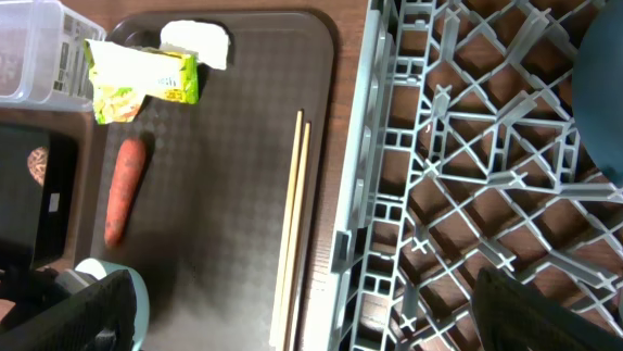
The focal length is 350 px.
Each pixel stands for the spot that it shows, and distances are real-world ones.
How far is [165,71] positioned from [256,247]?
0.695 ft

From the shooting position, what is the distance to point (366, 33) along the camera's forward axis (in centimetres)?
24.9

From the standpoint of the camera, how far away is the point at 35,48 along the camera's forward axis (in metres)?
0.363

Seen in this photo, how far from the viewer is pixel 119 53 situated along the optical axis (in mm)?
373

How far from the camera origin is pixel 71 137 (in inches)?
18.10

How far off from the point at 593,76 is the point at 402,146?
0.145 m

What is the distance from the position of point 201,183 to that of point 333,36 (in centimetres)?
21.4

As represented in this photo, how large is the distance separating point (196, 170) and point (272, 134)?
3.95 inches

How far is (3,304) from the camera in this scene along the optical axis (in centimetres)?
48.5

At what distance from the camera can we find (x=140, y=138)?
0.424 meters

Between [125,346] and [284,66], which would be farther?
[284,66]

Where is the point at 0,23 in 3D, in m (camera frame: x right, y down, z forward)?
(-0.434, -0.212, 0.481)

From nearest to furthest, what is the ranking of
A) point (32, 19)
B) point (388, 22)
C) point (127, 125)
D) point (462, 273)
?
point (388, 22) < point (462, 273) < point (32, 19) < point (127, 125)

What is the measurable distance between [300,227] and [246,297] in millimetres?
96

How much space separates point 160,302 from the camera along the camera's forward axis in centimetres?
40.5

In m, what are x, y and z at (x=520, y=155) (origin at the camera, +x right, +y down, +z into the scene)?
(0.175, -0.016, 0.295)

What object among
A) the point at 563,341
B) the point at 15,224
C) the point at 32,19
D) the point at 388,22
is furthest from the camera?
the point at 15,224

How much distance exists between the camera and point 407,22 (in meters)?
0.327

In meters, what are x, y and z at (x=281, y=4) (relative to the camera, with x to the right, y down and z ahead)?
(-0.033, -0.187, 0.381)

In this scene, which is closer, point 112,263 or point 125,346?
point 125,346

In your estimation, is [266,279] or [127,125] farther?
[127,125]

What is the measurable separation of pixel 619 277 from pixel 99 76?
53.2 cm

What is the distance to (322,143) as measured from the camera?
355 mm
